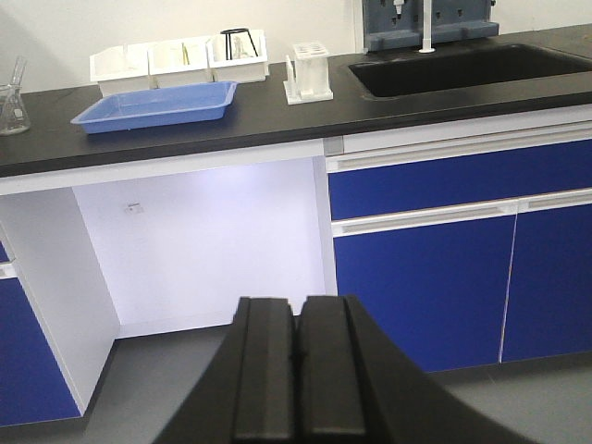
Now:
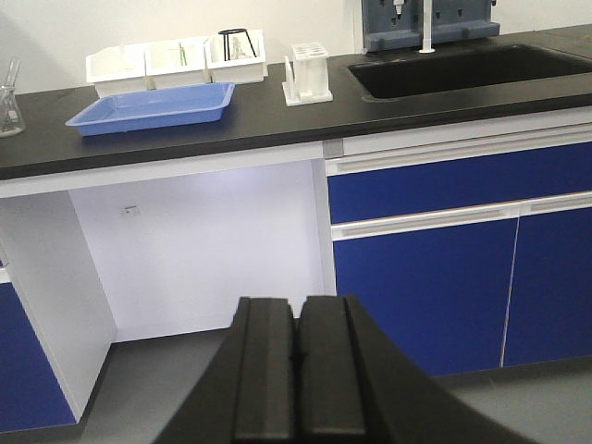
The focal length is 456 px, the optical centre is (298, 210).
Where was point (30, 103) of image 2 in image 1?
[36, 101]
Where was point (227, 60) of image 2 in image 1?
[229, 59]
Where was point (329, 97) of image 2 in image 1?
[330, 96]
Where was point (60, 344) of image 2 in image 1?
[64, 339]
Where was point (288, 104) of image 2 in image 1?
[289, 102]
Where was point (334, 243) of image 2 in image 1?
[334, 240]
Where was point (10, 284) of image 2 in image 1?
[16, 279]
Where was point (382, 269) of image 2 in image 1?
[382, 265]
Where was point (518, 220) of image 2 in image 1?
[516, 217]
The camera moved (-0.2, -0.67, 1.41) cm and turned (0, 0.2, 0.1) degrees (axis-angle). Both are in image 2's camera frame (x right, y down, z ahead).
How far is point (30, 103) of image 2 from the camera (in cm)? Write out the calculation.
In image 1: (36, 101)
Lens distortion: small
With the camera's turn undone = (36, 101) rotated by (0, -0.2, -0.1) degrees = (34, 101)
Parallax in x = 34 - 30 = 4 px, too small to triangulate
Depth ≈ 132.6 cm
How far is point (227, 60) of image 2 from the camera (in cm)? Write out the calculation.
In image 1: (229, 59)
Lens distortion: small
With the camera's turn undone = (229, 59) rotated by (0, -0.2, -0.1) degrees = (227, 59)
Parallax in y = 59 - 60 = -1 px, too small to triangulate
Depth ≈ 125.2 cm
